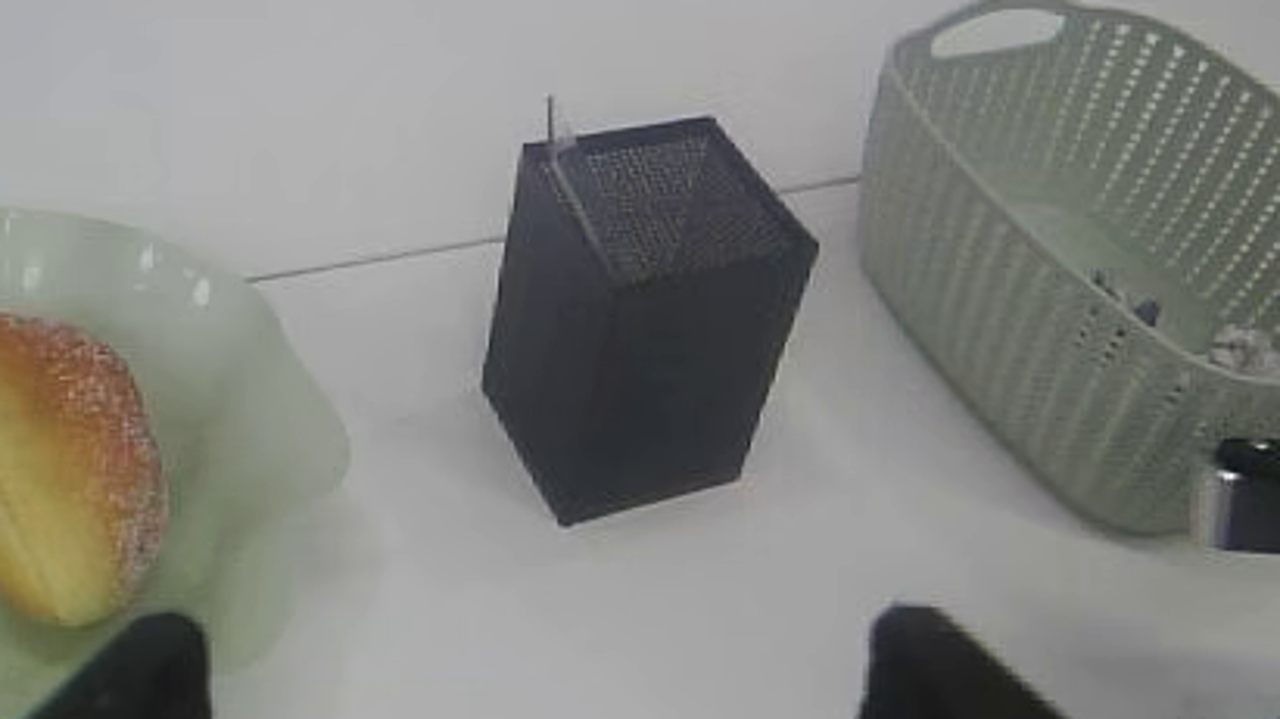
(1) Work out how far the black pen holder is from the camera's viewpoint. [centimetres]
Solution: Estimated at 44.8 centimetres.
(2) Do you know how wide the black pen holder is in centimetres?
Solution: Maybe 9.4 centimetres.
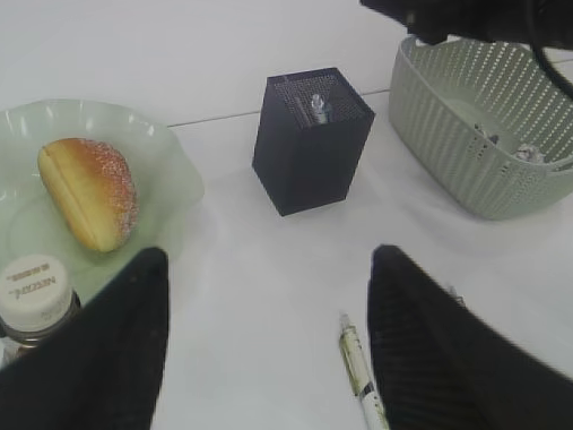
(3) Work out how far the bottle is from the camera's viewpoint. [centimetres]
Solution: Estimated at 24.7 centimetres.
